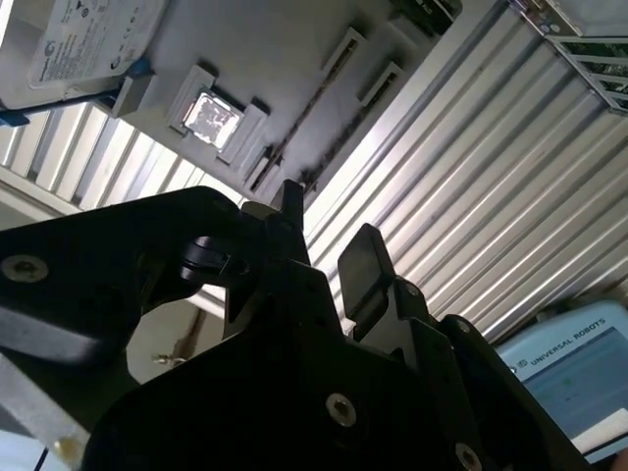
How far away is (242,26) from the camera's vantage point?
275 mm

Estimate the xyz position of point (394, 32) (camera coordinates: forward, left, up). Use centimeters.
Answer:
(27.6, -5.8, 14.5)

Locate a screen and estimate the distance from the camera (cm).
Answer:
(579, 377), 40.1 cm

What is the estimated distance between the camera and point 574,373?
399 millimetres

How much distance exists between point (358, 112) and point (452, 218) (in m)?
0.133

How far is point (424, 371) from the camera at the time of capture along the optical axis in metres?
0.081

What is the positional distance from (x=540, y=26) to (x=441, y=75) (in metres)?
0.070

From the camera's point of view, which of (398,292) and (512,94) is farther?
(512,94)

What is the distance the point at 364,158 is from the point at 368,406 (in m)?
0.280

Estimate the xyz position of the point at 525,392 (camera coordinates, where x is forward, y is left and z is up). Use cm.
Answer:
(9.3, -5.1, -3.8)

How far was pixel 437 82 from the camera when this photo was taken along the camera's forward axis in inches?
11.80

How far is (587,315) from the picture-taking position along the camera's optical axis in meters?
0.369

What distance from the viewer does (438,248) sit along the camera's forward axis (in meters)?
0.369

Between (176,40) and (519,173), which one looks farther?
(519,173)

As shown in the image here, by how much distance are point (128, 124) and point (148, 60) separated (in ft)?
0.187

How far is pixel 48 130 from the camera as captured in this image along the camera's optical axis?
0.322 meters

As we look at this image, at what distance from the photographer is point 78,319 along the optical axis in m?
0.063

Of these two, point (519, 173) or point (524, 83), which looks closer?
point (524, 83)
